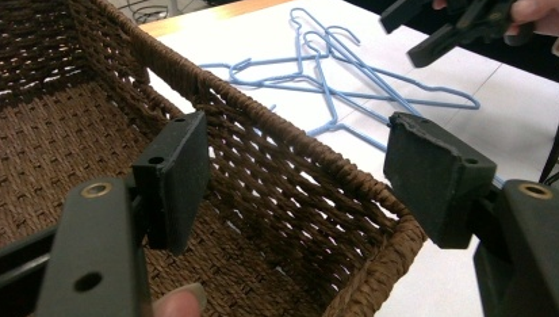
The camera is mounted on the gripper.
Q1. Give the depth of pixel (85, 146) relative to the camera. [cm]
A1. 27.0 centimeters or so.

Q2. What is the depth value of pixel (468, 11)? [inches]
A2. That's 9.8 inches.

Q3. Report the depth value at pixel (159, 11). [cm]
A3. Approximately 192.8 centimeters.

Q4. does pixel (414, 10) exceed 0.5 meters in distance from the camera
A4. no

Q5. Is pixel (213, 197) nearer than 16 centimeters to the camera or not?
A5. no

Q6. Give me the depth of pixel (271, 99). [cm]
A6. Looks like 36.3 centimeters.

